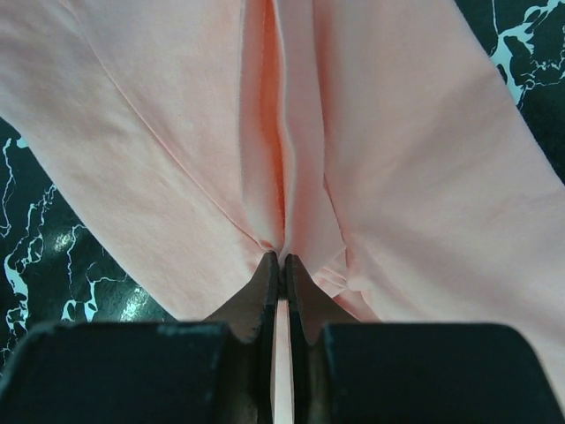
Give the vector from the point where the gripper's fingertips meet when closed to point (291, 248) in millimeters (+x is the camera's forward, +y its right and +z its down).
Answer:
(6, 4, -5)

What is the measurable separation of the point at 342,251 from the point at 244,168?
0.221 ft

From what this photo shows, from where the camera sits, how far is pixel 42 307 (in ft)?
0.85

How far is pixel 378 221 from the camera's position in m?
0.18

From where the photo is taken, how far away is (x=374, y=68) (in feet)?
0.52

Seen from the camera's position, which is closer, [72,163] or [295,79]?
[295,79]

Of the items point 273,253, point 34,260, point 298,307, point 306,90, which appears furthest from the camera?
point 34,260

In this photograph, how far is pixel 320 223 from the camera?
6.97 inches

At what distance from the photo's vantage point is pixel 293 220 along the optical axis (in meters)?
0.16

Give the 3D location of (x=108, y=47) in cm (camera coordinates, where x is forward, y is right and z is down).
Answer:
(17.8, -9.3, -8.8)

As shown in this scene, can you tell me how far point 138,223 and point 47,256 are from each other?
0.10 m

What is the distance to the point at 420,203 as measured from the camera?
0.17m

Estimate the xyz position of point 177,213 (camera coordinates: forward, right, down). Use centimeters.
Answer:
(19.0, -6.0, -0.1)

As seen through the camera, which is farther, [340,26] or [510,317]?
[510,317]

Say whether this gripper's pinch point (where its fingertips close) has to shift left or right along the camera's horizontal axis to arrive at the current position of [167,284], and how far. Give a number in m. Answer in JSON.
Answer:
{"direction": "left", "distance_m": 0.067}

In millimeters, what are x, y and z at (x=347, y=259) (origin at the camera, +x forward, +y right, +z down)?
(185, 33, 23)

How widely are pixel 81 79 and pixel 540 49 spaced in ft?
0.73

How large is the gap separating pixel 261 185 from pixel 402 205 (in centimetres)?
7.1

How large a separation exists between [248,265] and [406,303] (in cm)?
8.8

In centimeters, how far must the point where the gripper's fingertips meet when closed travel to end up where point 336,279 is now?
5.1

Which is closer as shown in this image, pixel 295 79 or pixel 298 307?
pixel 298 307

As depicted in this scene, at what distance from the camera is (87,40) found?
0.586 feet

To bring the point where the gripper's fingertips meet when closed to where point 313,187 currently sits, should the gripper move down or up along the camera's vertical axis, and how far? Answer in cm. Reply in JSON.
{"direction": "up", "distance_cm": 3.3}

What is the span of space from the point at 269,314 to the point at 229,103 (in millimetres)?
124

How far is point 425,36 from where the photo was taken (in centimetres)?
15.1

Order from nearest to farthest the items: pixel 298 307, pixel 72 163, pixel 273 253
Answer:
pixel 298 307 < pixel 273 253 < pixel 72 163

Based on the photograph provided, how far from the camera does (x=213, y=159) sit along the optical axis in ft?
0.59
